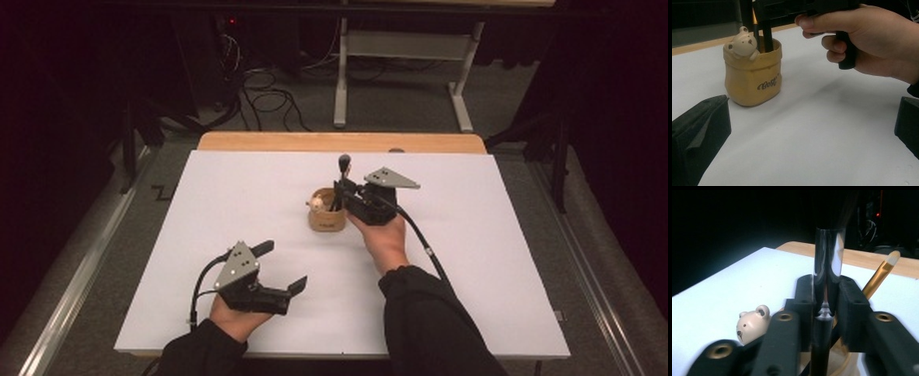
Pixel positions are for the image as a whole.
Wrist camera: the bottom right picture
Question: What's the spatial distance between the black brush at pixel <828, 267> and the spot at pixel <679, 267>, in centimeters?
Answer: Best guess: 106.4cm.

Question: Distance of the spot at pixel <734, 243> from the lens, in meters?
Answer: Looks like 1.150m.

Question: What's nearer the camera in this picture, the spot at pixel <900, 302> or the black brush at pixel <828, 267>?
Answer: The closer one is the black brush at pixel <828, 267>.

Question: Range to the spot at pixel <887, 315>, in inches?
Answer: Its depth is about 2.7in.

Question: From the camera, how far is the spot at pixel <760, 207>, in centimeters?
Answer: The camera is 125.9cm from the spot at pixel <760, 207>.

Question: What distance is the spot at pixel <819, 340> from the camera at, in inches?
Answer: Roughly 3.6in.

